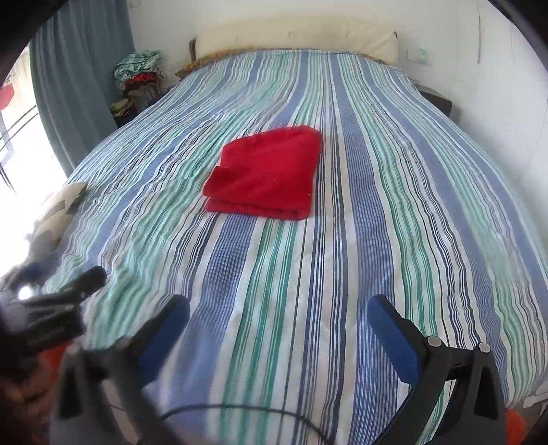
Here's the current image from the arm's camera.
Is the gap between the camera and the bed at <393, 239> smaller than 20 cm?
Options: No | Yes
No
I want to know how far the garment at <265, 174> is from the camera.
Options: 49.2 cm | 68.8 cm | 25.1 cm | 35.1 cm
35.1 cm
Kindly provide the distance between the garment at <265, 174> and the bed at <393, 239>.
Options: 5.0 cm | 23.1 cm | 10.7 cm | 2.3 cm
23.1 cm
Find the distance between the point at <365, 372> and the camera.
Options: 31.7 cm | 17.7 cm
17.7 cm
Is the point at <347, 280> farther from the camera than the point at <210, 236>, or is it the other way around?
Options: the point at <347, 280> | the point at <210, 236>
the point at <210, 236>
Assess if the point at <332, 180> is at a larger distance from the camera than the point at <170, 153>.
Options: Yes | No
No
